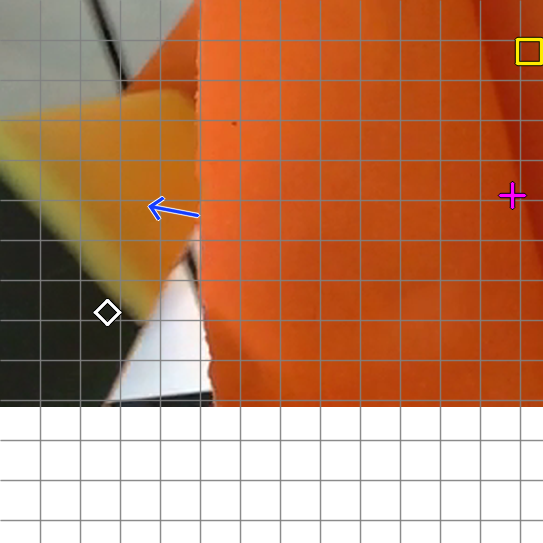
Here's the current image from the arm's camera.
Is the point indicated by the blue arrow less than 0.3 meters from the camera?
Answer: Yes.
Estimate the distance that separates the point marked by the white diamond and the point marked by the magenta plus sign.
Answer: Around 0.057 meters.
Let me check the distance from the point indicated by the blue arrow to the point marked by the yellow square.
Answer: Around 0.056 meters.
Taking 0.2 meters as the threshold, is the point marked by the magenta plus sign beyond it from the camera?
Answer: No.
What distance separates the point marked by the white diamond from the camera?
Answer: Around 0.101 meters.
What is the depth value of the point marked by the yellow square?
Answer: Around 0.097 meters.
